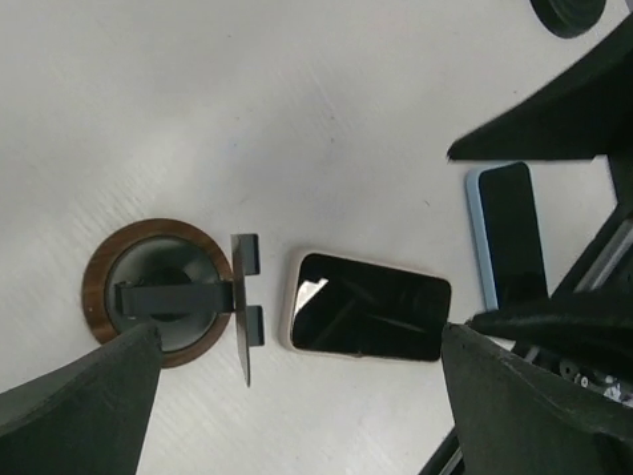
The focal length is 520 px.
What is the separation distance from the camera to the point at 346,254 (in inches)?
15.55

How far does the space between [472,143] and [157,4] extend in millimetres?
213

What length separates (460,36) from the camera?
0.465 metres

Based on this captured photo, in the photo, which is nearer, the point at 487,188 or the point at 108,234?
the point at 108,234

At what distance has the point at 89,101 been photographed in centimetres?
30.8

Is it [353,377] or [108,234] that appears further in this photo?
[353,377]

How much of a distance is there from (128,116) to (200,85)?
2.05 inches

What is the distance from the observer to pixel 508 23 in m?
0.497

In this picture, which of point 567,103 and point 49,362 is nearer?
point 567,103

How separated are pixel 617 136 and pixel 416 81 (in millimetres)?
208

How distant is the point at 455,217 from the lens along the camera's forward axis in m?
0.454

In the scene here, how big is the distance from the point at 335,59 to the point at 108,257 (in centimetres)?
21.9

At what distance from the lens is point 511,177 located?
475mm

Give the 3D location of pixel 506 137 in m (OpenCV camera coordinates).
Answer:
(0.093, -0.048, 0.260)

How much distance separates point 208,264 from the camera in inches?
13.09

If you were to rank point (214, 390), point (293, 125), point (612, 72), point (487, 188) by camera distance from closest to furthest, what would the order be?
point (612, 72) < point (214, 390) < point (293, 125) < point (487, 188)

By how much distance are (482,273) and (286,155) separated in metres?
0.212

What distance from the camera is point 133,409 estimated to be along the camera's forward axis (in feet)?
0.402

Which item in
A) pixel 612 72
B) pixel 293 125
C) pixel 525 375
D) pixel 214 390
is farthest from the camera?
pixel 293 125

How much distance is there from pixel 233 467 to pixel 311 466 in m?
0.063

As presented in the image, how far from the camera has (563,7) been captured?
0.515 metres

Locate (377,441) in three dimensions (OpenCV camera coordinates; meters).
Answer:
(0.048, 0.161, 0.403)

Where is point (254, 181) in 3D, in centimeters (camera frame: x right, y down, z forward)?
(-4.2, -3.8, 36.0)
